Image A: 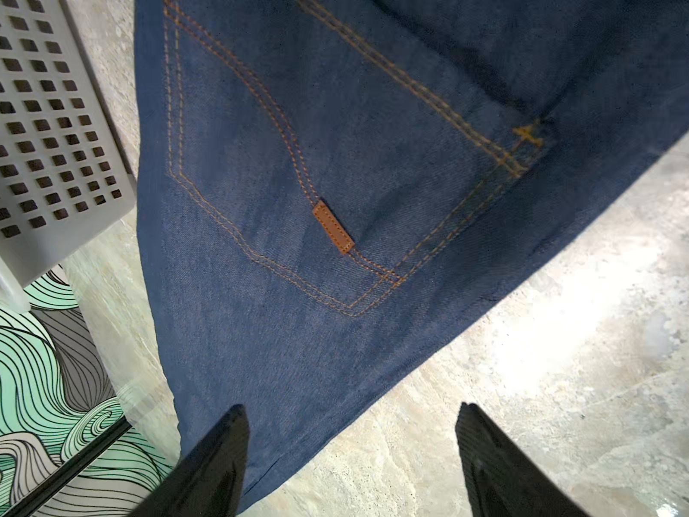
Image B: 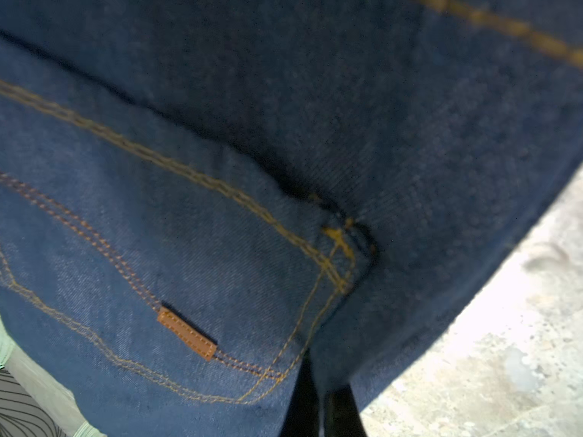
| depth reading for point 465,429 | 10 cm |
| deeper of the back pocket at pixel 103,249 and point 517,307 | the back pocket at pixel 103,249 |
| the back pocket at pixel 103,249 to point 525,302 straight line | 15 cm |
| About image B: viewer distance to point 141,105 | 8 cm |
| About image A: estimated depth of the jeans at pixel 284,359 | 22 cm |
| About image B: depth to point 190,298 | 11 cm |
